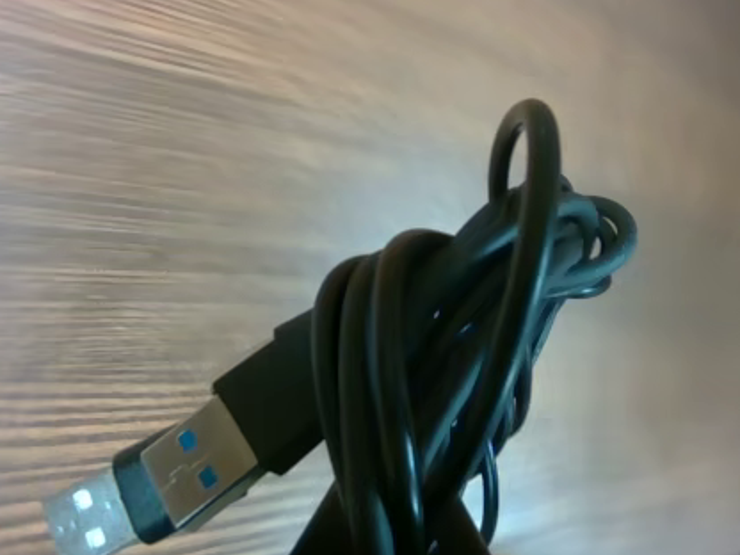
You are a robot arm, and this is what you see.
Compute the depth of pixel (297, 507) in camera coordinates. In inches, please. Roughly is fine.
11
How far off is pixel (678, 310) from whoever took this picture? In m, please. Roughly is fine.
0.44
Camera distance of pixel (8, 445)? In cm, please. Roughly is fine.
21
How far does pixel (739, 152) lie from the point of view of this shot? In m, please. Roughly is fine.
0.48
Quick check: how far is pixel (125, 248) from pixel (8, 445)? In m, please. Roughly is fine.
0.08
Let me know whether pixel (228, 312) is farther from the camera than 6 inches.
yes
